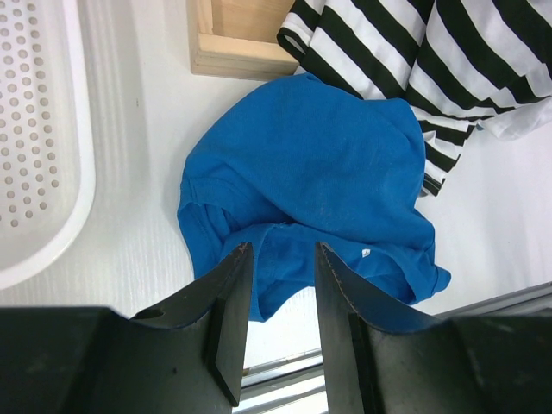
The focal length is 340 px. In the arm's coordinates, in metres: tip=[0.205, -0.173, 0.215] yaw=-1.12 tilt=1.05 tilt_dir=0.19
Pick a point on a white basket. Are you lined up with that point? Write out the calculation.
White basket: at (34, 128)
Where the gripper would land if lowered vertically: (204, 249)
Offset right in the image ≈ -0.147 m
Offset up in the image ≈ 0.103 m
Image right, in the arm's axes = (cos(yaw), sin(yaw)) = (cos(-1.12), sin(-1.12)) = (0.436, -0.900)
Image up, in the arm's axes = (-sin(yaw), cos(yaw)) = (0.900, 0.436)
Move = offset right × image right + offset up × image up = -0.147 × (0.436, -0.900) + 0.103 × (0.900, 0.436) = (0.029, 0.177) m
Goal = tip + move = (0.205, -0.173) + (0.029, 0.177) = (0.234, 0.004) m
Distance to move = √(0.029² + 0.177²) = 0.179 m
Lined up (within 0.02 m)? 0.179 ≥ 0.02, so no
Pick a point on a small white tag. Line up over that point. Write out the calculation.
Small white tag: at (366, 253)
Where the gripper would land if lowered vertically: (204, 249)
Offset right in the image ≈ 0.174 m
Offset up in the image ≈ -0.004 m
Image right, in the arm's axes = (cos(yaw), sin(yaw)) = (cos(-1.12), sin(-1.12)) = (0.436, -0.900)
Image up, in the arm's axes = (-sin(yaw), cos(yaw)) = (0.900, 0.436)
Move = offset right × image right + offset up × image up = 0.174 × (0.436, -0.900) + (-0.004) × (0.900, 0.436) = (0.072, -0.158) m
Goal = tip + move = (0.205, -0.173) + (0.072, -0.158) = (0.277, -0.331) m
Distance to move = √(0.072² + (-0.158)²) = 0.174 m
Lined up already (within 0.02 m)? 0.174 ≥ 0.02, so no
